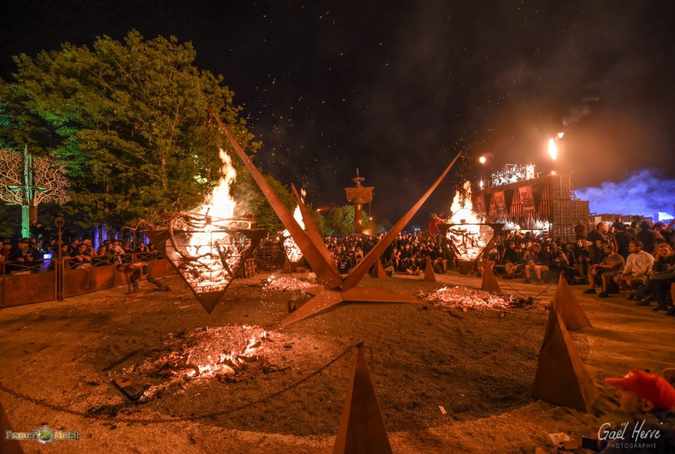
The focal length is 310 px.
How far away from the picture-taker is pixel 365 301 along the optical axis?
7.70 meters

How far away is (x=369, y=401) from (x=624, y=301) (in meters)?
10.5

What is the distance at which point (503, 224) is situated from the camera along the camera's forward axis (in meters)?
7.44

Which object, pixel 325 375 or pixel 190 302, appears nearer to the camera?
pixel 325 375

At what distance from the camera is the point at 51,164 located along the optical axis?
45.3 ft

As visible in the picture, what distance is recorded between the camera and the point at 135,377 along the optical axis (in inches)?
184

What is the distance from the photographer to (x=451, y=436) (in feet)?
10.4

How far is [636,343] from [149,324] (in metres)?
10.1

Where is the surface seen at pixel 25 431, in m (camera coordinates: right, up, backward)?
(-3.46, -2.27, -3.39)

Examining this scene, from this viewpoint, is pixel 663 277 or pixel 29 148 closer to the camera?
pixel 663 277

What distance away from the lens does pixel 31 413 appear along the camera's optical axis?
372 cm

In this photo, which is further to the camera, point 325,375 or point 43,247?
point 43,247

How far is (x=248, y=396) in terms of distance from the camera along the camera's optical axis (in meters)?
4.04

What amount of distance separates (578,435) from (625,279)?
8.71 meters

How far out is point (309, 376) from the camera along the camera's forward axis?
4.52 m

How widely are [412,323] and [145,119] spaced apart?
14110 mm

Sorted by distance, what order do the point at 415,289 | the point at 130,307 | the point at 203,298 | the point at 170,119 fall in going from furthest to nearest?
the point at 170,119, the point at 415,289, the point at 130,307, the point at 203,298

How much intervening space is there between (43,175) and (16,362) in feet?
40.6

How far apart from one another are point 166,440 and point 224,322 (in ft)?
14.2

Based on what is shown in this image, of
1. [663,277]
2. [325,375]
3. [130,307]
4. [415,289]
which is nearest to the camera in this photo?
[325,375]

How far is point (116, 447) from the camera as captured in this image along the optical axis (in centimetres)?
311

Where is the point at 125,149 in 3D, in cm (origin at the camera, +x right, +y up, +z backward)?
(-921, 335, -1327)

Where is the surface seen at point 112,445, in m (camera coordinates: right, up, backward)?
(-2.31, -2.24, -3.14)
